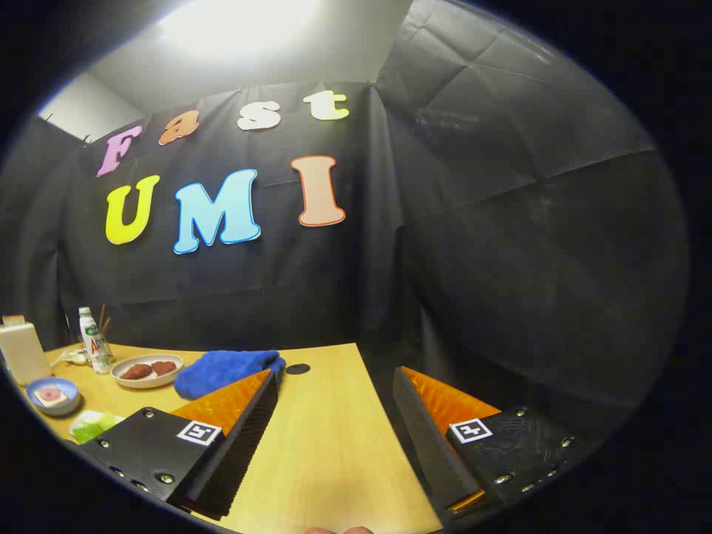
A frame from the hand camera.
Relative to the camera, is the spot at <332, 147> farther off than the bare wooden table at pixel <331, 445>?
Yep.
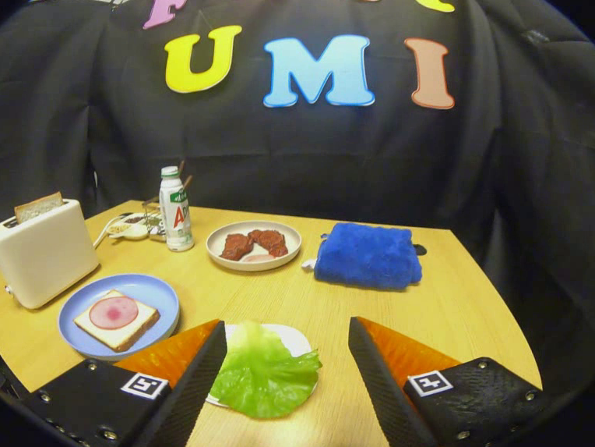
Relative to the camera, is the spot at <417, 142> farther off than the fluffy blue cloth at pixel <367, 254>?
Yep.
